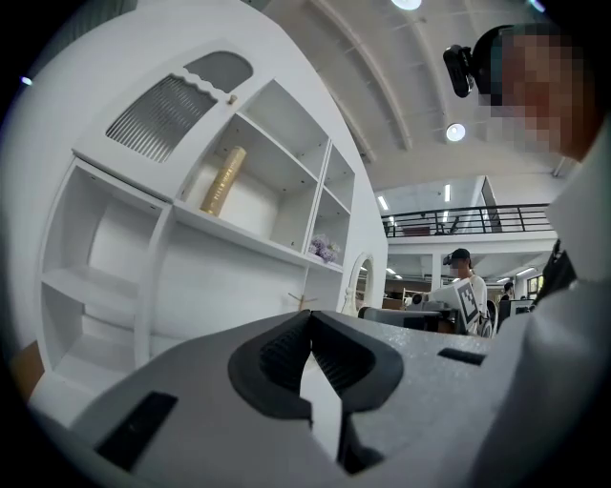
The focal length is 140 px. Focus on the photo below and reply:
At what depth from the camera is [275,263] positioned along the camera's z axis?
691 mm

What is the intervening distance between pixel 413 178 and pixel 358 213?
4.59 m

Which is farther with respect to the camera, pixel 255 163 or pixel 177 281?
pixel 255 163

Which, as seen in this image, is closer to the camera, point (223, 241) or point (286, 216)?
point (223, 241)

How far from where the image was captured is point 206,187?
0.46 metres

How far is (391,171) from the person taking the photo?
4590mm

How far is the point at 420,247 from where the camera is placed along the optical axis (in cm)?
337.0

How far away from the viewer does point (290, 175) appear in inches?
21.95

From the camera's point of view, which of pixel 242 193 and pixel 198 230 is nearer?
pixel 198 230

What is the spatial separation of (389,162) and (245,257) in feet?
20.22

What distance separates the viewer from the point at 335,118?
4.014 feet

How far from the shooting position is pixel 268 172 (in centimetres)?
55.7

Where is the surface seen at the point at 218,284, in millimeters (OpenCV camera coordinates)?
(-341, 161, 491)

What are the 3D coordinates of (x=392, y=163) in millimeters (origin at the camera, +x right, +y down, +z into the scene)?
(3238, -3011, 4570)

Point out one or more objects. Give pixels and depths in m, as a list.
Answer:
- gold book [223, 181]: 0.328 m

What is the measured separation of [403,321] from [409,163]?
6167 millimetres

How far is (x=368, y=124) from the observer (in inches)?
145.27

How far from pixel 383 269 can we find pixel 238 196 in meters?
2.25
